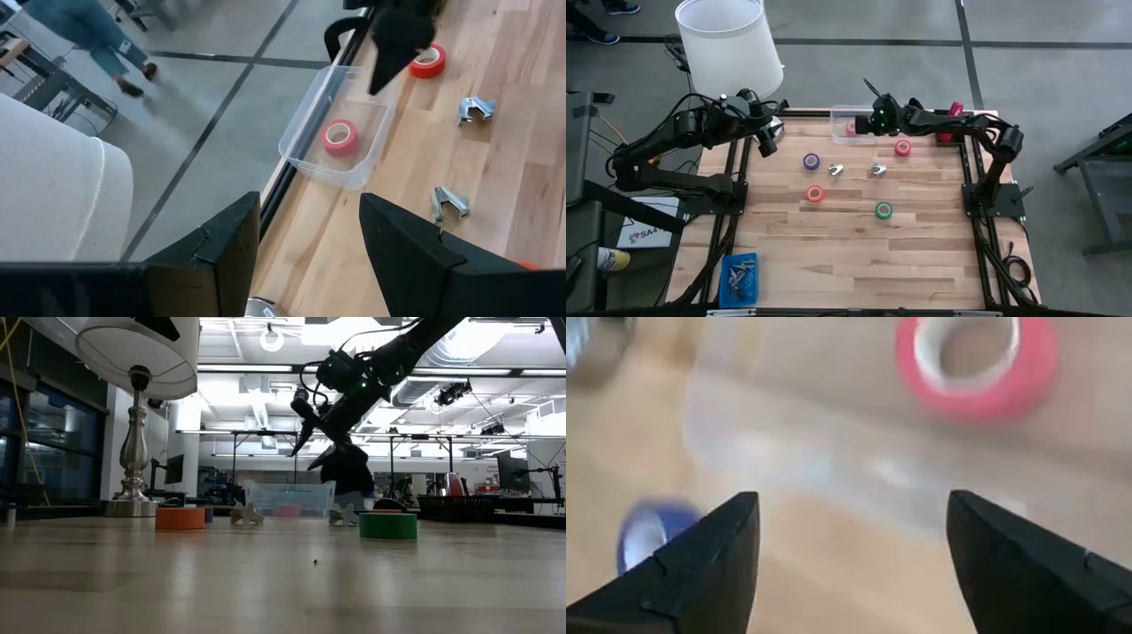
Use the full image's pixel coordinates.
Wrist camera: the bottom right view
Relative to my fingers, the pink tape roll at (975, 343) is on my right.
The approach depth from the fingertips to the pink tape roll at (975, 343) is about 11 cm.
